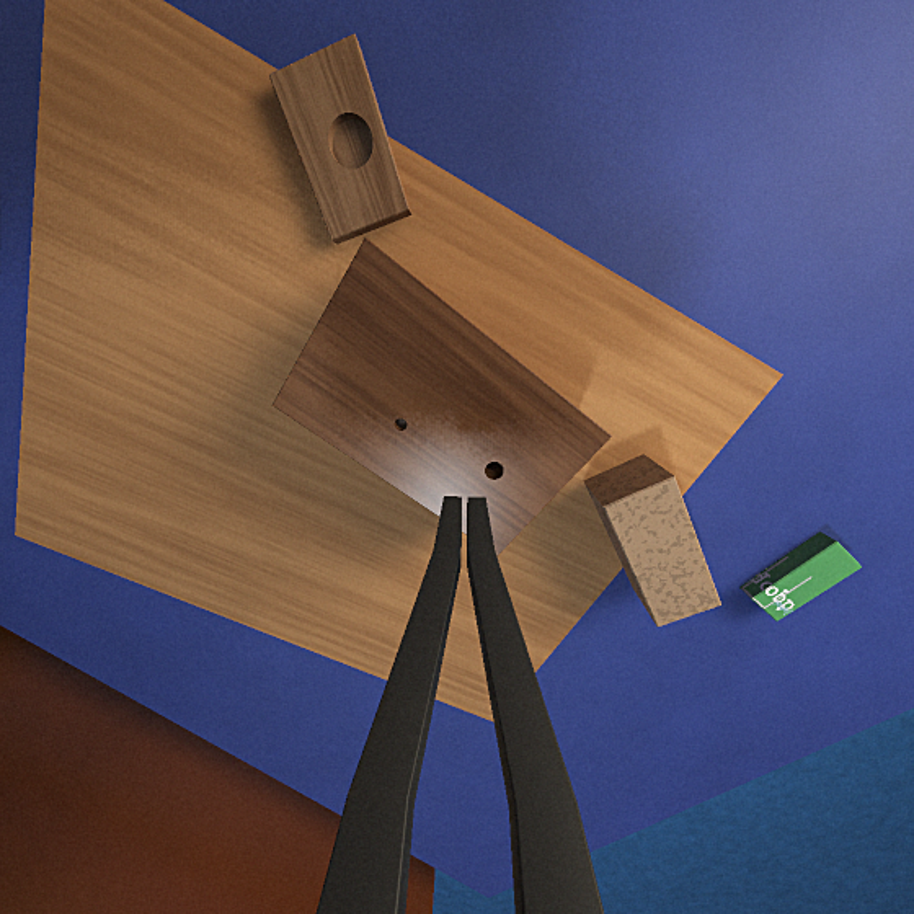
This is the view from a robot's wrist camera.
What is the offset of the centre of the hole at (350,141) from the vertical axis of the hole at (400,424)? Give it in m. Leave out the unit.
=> 0.13
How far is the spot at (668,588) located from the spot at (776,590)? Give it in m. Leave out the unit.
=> 0.09
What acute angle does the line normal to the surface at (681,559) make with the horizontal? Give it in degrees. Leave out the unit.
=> 90
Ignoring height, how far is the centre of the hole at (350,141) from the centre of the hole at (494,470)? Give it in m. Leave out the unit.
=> 0.16
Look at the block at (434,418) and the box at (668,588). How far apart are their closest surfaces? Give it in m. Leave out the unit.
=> 0.03
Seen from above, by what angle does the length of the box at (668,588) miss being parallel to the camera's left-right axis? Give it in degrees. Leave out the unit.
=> 61
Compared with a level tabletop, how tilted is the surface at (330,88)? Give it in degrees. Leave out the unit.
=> 0
